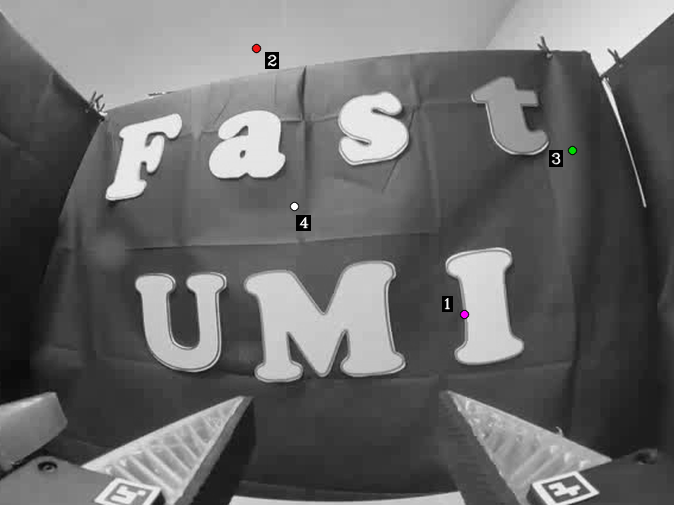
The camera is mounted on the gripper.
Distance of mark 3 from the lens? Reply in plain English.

89.6 centimetres or so.

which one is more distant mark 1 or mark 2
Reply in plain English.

Farther: mark 2

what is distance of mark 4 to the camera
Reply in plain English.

The depth is 99.9 centimetres.

